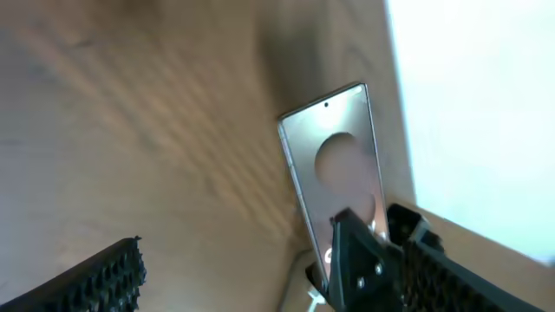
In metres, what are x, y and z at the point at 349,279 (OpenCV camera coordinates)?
(0.057, 0.100, 0.228)

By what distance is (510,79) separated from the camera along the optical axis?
0.387m

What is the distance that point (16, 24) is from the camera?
0.154 metres

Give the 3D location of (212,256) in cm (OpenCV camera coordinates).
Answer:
(-8.1, 12.2, 34.2)

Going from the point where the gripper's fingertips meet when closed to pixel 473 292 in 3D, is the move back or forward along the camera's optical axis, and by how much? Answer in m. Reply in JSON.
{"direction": "back", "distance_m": 0.029}

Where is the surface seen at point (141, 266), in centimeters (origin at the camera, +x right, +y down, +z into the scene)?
(-4.9, 3.9, 10.0)

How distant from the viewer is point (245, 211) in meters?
0.353

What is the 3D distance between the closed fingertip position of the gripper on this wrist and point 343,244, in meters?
0.144

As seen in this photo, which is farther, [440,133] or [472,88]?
[440,133]

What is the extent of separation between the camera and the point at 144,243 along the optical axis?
0.266 metres

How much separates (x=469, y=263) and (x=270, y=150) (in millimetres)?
822

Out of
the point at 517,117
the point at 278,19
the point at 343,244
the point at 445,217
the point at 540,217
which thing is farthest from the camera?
the point at 445,217

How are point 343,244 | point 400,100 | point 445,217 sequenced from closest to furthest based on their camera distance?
point 343,244, point 400,100, point 445,217

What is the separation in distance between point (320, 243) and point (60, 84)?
21.3cm

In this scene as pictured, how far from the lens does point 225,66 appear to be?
255 millimetres

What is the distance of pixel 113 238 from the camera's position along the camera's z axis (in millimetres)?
241

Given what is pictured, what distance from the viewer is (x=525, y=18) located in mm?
314

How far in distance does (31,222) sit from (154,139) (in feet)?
0.327

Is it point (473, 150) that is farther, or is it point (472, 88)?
point (473, 150)

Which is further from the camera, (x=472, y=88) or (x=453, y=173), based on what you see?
(x=453, y=173)

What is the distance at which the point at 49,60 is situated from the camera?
6.64 inches

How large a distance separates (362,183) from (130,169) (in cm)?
18.9

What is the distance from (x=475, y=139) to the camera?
536 mm

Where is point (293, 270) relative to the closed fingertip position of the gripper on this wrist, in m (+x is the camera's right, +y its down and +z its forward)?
(0.027, 0.177, 0.421)

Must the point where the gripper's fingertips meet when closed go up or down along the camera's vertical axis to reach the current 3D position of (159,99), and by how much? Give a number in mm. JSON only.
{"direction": "up", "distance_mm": 79}

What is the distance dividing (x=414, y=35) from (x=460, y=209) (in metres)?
0.636

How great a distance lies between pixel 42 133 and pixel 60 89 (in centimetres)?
3.0
